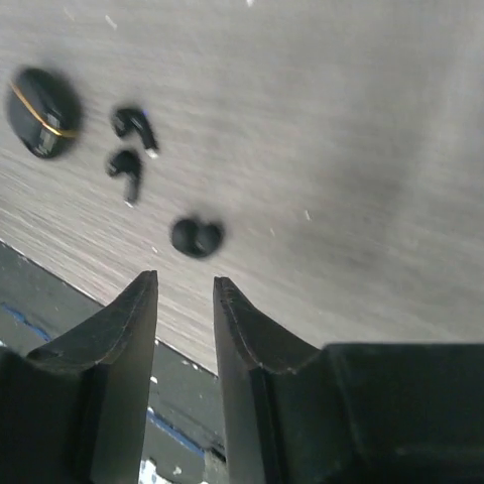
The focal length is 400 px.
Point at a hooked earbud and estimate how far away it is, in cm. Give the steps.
Location: (197, 239)
Endpoints: (172, 232), (221, 244)
Size in pixels = √((221 − 172)² + (244 − 232)²) = 50 px
True size ≈ 2.5 cm
Distance from the camera = focal length × true size / size in pixels = 400 × 2.5 / 50 = 20.0 cm
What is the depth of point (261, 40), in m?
0.17
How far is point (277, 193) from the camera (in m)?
0.18
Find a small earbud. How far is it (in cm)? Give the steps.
Location: (125, 161)
Endpoints: (116, 154), (138, 190)
Size in pixels = √((138 − 116)² + (190 − 154)²) = 42 px
True size ≈ 2.3 cm
Distance from the camera = focal length × true size / size in pixels = 400 × 2.3 / 42 = 21.9 cm
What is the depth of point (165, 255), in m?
0.23
